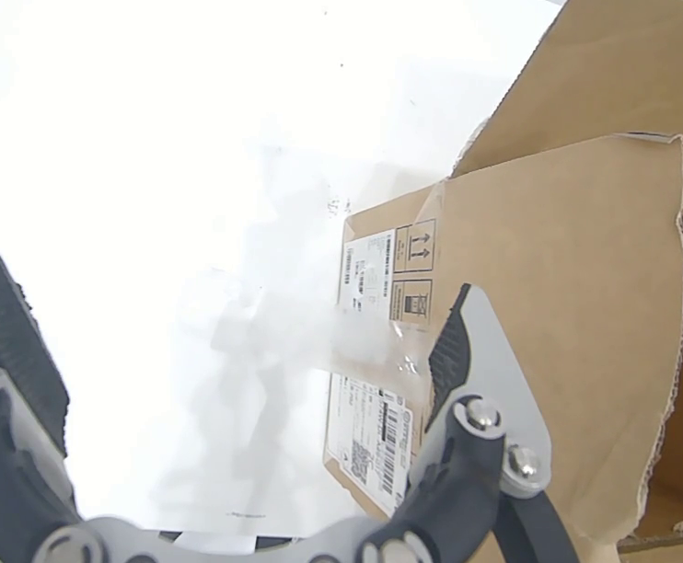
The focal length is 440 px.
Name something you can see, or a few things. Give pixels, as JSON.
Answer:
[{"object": "box", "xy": [538, 331]}]

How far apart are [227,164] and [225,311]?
13.6cm

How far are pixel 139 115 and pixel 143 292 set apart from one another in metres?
0.160

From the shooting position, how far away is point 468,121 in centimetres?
48.9

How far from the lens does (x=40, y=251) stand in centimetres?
32.7

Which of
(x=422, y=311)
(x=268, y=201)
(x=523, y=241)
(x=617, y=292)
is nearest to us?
(x=617, y=292)

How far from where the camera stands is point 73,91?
1.105ft

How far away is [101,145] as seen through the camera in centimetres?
34.7

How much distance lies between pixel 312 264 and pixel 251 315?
7.5 centimetres

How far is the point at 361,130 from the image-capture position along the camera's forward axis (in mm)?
443

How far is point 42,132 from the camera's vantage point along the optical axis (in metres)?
0.327

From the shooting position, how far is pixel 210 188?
385 mm

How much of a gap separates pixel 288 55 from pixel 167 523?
44.8 cm

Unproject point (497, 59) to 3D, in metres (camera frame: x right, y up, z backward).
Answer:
(0.166, 0.238, -0.503)

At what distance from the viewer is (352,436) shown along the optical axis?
0.372 meters

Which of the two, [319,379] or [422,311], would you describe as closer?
[422,311]

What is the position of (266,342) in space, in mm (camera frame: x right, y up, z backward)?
(-68, -57, -406)

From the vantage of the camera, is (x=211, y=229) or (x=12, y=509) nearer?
(x=12, y=509)
